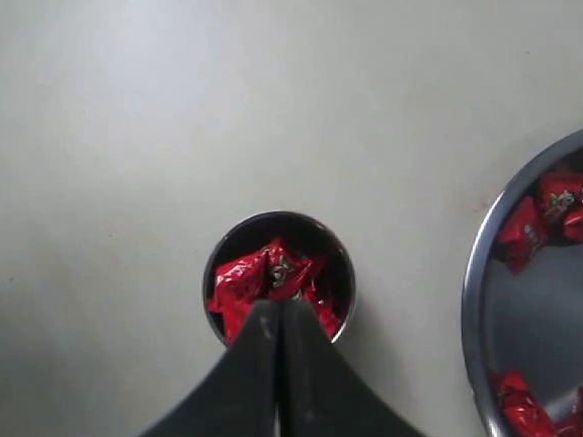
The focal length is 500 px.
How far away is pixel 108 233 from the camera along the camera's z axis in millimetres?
300

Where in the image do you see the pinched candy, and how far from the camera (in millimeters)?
[279, 270], 230 millimeters

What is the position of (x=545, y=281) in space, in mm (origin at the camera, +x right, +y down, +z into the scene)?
(146, 36, 293)

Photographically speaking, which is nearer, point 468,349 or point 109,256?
point 468,349

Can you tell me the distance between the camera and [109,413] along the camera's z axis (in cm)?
28.3

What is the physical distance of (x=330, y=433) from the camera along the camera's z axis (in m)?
0.067

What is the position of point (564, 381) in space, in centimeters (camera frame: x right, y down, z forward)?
(15.0, 9.0, 28.3)

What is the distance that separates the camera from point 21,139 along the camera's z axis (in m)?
0.311

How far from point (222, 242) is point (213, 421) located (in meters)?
0.158

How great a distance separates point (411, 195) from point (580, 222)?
0.296ft

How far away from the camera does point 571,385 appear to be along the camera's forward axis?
0.282 metres

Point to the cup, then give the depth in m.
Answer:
(213,276), 0.220 m

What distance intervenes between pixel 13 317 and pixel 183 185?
0.123 m

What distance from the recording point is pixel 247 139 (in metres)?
0.311

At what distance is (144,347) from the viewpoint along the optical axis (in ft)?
0.949

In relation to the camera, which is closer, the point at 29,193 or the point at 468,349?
the point at 468,349

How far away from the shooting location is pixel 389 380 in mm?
286

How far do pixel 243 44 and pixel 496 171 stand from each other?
17.8cm

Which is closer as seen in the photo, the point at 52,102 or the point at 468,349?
the point at 468,349
